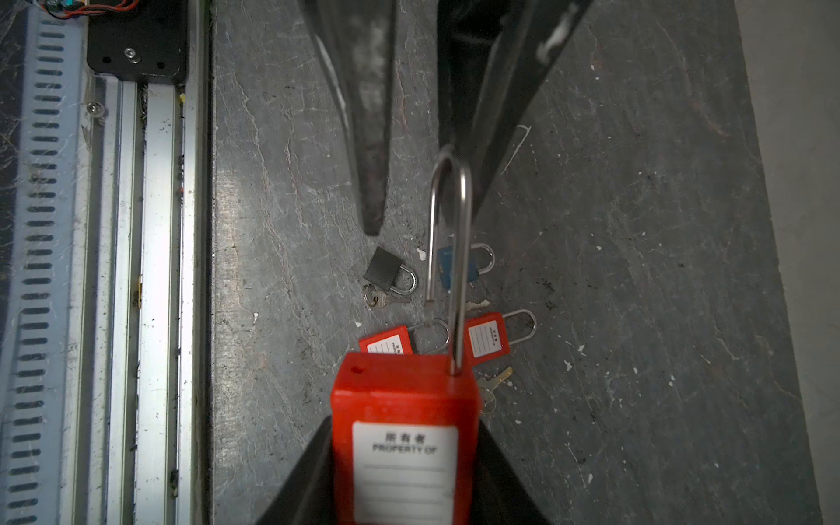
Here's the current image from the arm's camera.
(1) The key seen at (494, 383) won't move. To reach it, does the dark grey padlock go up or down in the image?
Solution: Down.
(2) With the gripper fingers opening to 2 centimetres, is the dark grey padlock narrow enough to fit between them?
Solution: No.
